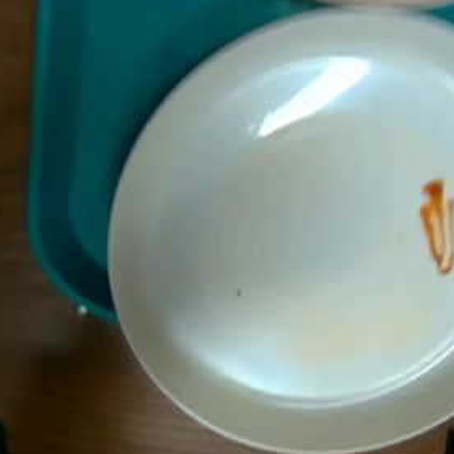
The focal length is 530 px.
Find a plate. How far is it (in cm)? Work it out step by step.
Pixel: (342, 223)
Opposite edges: (340, 10), (340, 453)
Span in pixels = 453 − 10 = 443 px
True span ≈ 19.0 cm
Distance from the camera = focal length × true span ÷ span in pixels = 530 × 19.0 ÷ 443 = 22.7 cm
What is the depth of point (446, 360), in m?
0.250
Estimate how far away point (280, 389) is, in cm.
25.6
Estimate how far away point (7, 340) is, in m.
0.258
